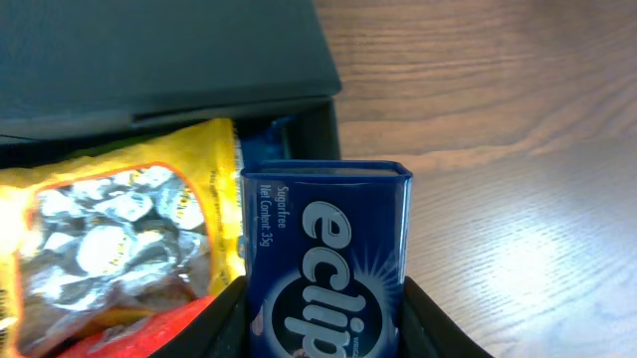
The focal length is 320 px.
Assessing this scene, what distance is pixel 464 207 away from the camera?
0.272 m

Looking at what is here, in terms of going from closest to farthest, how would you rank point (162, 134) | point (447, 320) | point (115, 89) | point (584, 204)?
point (447, 320), point (115, 89), point (162, 134), point (584, 204)

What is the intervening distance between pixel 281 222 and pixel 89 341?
11.8cm

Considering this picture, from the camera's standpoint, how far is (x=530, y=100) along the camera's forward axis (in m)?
0.290

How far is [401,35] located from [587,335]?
384mm

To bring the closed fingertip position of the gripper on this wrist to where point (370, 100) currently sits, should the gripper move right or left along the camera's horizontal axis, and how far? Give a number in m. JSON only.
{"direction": "right", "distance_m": 0.036}

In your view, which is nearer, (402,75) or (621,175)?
(402,75)

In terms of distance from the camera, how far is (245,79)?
127 millimetres

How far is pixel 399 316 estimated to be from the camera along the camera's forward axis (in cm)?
7.7

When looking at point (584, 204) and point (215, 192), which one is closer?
point (215, 192)

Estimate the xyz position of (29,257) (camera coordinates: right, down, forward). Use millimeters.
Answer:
(-113, 30, 123)

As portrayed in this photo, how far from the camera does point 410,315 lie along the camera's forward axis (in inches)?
2.93

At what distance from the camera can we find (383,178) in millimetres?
72

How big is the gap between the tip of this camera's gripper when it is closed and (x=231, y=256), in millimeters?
67

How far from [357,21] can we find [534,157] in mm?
209

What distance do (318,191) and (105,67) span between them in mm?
96

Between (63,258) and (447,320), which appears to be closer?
(447,320)

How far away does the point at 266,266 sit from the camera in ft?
0.248

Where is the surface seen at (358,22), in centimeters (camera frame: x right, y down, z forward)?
(2.6, -10.9, 22.3)

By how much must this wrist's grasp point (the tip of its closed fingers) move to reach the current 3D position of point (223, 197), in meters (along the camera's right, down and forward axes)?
(-0.043, -0.026, 0.051)

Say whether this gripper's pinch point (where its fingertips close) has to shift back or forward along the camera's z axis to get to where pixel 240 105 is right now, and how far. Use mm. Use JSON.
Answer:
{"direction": "forward", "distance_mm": 34}

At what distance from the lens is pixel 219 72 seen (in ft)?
0.410

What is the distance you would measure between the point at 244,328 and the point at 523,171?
0.978 feet

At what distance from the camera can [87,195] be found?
0.429 ft

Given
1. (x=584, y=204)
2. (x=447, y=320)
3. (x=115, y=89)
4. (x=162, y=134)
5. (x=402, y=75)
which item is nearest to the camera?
(x=447, y=320)

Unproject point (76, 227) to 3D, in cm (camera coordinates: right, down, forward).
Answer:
(-9.9, 1.9, 12.9)

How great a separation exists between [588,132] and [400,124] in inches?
8.91
